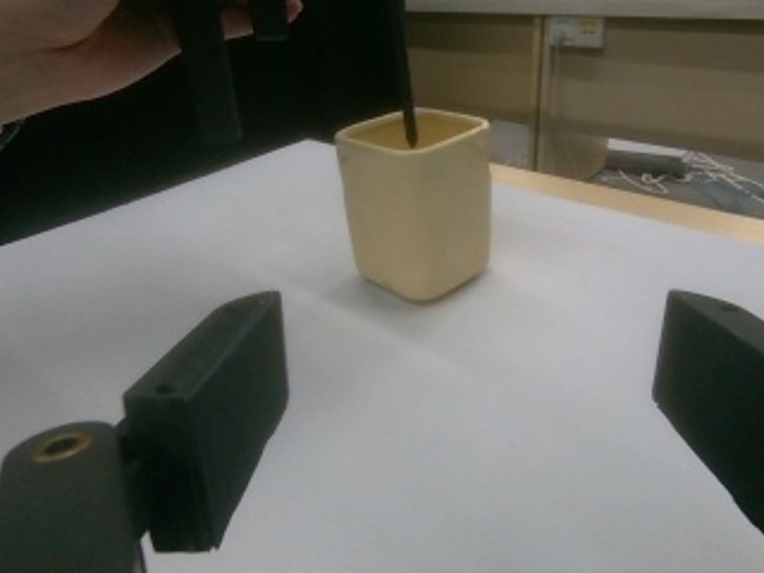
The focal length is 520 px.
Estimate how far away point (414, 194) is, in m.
0.310
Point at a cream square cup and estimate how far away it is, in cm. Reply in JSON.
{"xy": [416, 187], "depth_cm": 30.7}
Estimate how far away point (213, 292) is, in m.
0.389
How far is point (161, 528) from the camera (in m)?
0.068
